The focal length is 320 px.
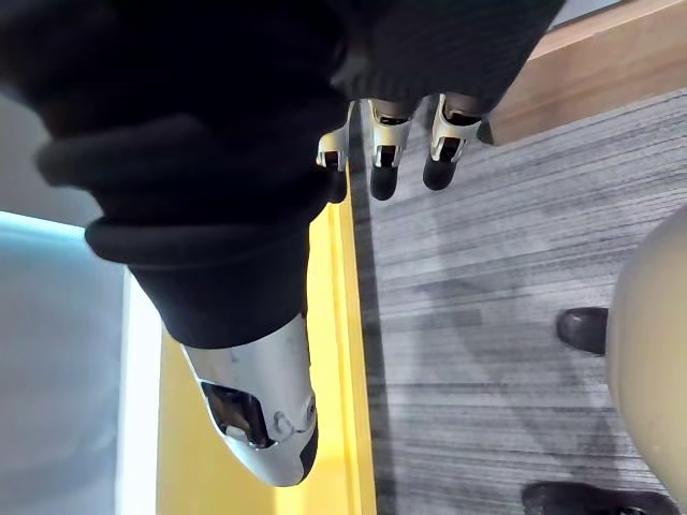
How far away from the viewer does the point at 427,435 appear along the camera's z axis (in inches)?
23.42

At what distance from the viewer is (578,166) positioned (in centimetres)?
53.6

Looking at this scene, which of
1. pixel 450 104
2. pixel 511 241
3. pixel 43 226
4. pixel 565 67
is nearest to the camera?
pixel 450 104

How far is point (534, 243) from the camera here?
1.814ft

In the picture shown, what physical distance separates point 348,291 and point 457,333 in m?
0.23

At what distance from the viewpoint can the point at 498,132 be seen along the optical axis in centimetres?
57.4

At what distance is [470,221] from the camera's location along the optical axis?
61.2 cm

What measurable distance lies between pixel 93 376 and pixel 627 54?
1290 mm

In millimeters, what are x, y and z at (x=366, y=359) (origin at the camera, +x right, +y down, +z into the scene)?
(66, 191, 677)

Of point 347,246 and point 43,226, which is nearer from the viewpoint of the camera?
point 347,246

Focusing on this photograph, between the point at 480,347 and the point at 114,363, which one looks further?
the point at 114,363

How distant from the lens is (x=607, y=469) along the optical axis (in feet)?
1.52

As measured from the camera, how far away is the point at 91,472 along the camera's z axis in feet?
2.71

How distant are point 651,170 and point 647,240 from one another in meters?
0.46

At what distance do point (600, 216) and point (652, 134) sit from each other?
140mm

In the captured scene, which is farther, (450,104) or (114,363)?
(114,363)

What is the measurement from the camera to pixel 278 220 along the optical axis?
0.05 m

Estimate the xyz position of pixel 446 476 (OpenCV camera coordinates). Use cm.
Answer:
(19.4, 36.5, 56.8)

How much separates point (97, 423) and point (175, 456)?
41.9 centimetres

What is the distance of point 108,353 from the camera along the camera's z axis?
3.039 feet

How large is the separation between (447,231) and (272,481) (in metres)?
0.62

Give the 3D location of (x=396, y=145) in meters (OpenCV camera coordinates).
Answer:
(0.032, -0.064, 0.168)

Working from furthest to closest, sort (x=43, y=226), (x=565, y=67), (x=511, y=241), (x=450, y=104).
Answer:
(x=43, y=226)
(x=511, y=241)
(x=565, y=67)
(x=450, y=104)
